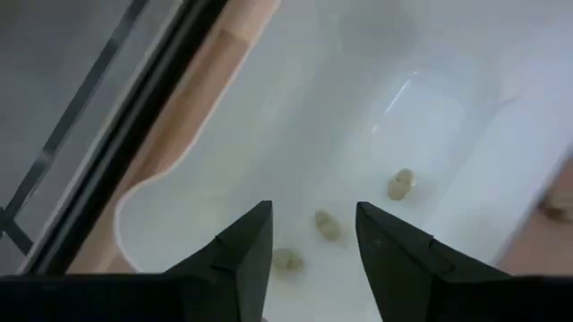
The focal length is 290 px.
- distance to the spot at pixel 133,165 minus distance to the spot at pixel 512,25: 5 cm.
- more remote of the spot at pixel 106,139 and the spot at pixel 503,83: The spot at pixel 106,139.
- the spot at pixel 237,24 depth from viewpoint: 21 cm.
